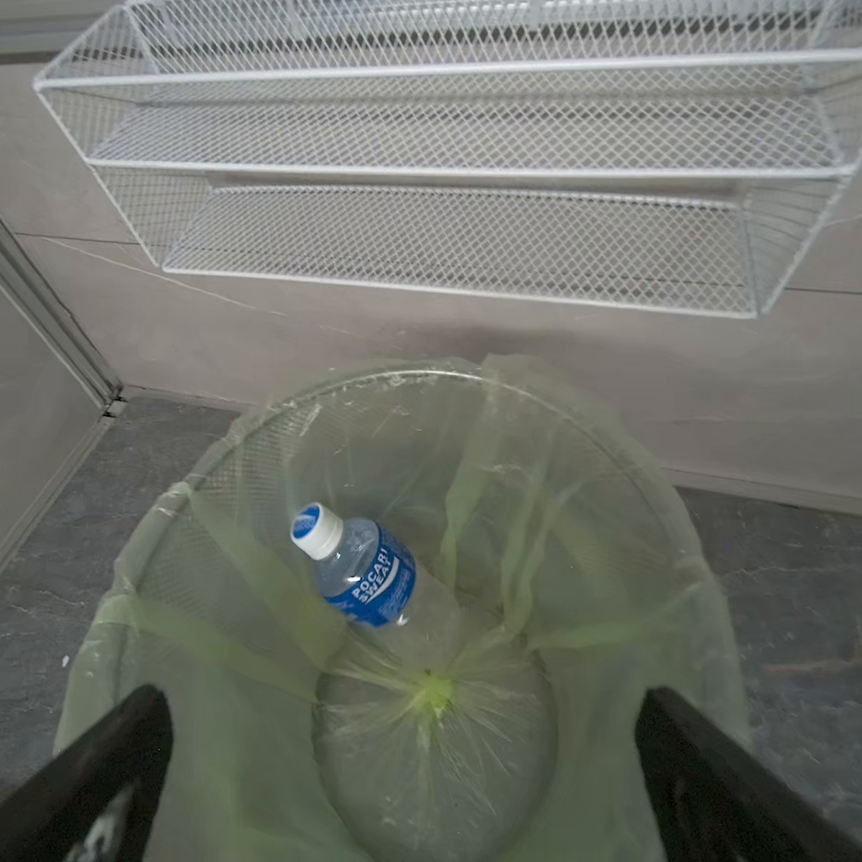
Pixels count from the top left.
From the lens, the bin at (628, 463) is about 24.1 centimetres away.
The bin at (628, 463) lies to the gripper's right.
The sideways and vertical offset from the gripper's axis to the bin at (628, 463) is 10.6 centimetres to the right and 3.3 centimetres down.
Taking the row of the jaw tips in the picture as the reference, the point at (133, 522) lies above it.
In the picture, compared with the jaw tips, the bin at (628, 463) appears higher.
